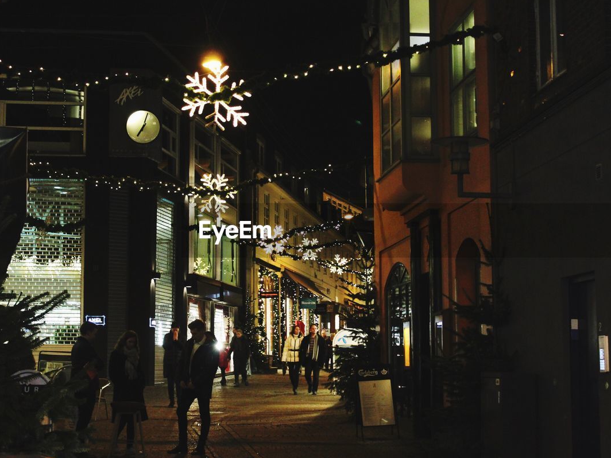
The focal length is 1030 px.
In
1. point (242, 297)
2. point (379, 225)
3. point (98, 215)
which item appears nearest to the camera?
point (379, 225)

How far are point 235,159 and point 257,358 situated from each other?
9.16 metres

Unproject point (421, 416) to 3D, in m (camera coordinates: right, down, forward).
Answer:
(1.84, 2.97, 16.30)

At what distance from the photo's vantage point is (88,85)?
1499cm

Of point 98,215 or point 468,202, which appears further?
point 98,215

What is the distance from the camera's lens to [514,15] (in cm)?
1330

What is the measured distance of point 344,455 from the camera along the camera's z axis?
576 inches

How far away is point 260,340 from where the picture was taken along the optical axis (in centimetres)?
4728

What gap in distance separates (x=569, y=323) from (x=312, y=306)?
34208 millimetres

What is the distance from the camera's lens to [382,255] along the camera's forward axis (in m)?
22.5

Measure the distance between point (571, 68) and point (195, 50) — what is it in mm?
29300

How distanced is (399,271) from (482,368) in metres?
8.41

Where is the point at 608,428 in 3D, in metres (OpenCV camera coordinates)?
(2.97, 1.95, 10.10)

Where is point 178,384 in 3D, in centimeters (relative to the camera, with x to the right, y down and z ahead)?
(-223, 272, 1798)

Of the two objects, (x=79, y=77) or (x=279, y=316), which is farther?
(x=279, y=316)

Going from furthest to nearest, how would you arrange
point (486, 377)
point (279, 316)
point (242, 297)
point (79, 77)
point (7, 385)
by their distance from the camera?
point (279, 316), point (242, 297), point (79, 77), point (486, 377), point (7, 385)

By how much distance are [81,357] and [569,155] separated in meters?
7.41

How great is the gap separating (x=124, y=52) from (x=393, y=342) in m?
16.4

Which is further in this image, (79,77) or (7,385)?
(79,77)

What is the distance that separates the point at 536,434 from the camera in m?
12.1

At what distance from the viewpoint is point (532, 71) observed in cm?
1263

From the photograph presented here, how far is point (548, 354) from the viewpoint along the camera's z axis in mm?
11920

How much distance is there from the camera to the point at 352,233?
2839 cm
